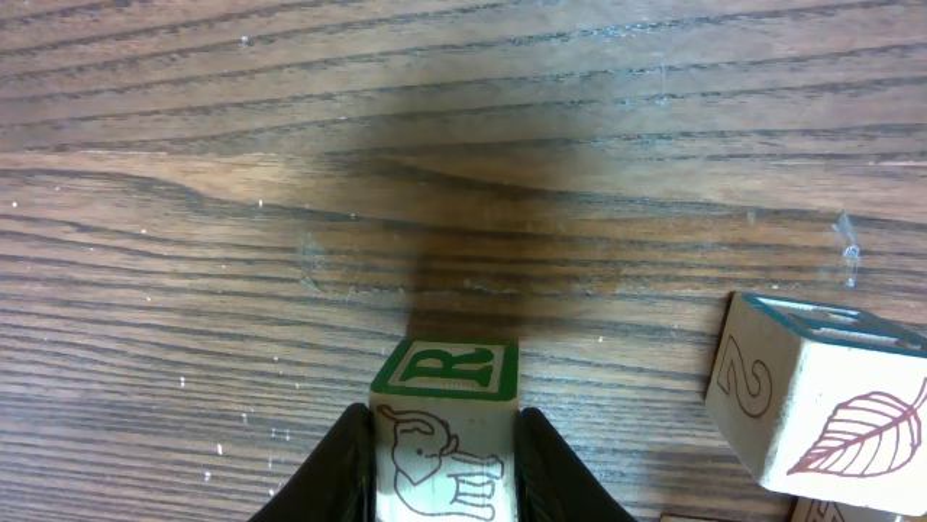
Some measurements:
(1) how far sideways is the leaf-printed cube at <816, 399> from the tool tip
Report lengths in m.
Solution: right: 0.063 metres
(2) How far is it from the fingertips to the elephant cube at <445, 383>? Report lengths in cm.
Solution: 1.1 centimetres
